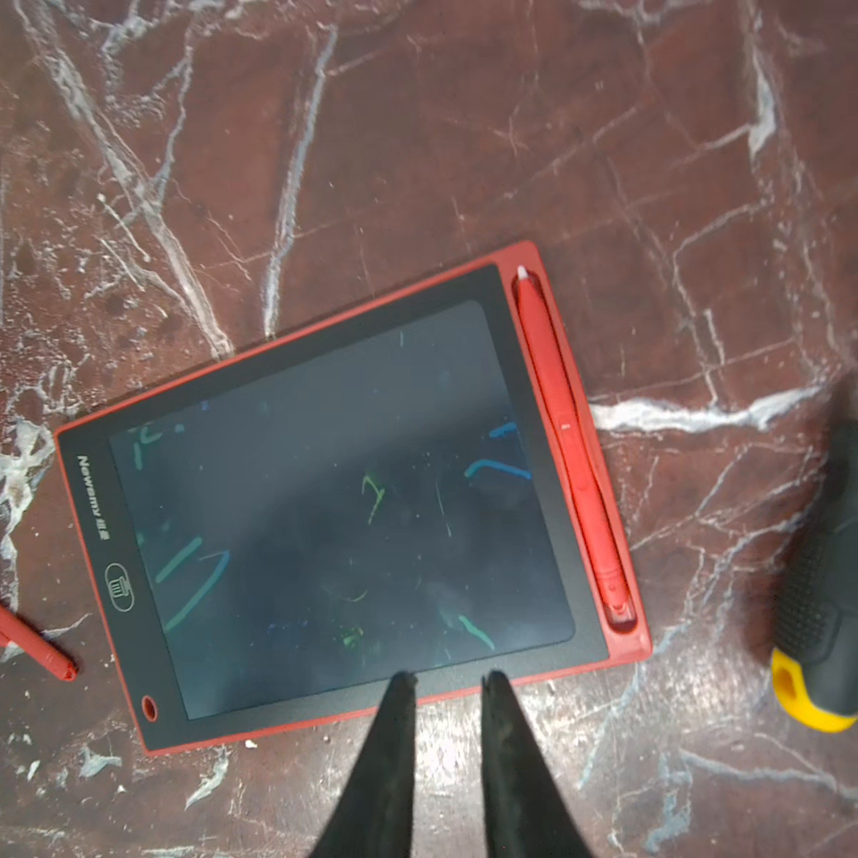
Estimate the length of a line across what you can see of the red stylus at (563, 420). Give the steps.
Physical span ≈ 12.7 cm
Edge pixels: (519, 266), (624, 630)
Span in pixels = sqrt((624 - 519)^2 + (630 - 266)^2) = 379 px
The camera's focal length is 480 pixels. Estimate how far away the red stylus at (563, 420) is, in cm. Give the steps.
Depth = focal length * physical span / span in pixels = 480 * 12.7 / 379 = 16.1 cm
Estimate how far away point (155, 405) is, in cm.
20.7
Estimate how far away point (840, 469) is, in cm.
14.6
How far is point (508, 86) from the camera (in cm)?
17.3
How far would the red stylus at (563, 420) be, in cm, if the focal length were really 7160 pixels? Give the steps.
Depth = focal length * physical span / span in pixels = 7160 * 12.7 / 379 = 239.9 cm
